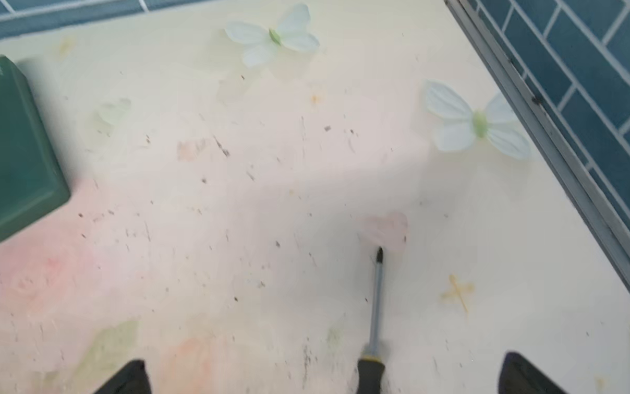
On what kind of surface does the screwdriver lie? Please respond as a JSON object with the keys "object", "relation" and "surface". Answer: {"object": "screwdriver", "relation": "on", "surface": "pale surface with a floral and butterfly pattern"}
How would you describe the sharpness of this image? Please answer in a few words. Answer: Somewhat soft and slightly blurry
What's the camera depth reading for pixel <55, 26>, in meters? Answer: Somewhere near 0.455 metres.
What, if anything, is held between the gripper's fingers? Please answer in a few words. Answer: Nothing; the gripper is open
Checking: how far is the yellow-and-black screwdriver @ <368, 393> from my camera right now, in meters? Answer: Looks like 0.233 metres.
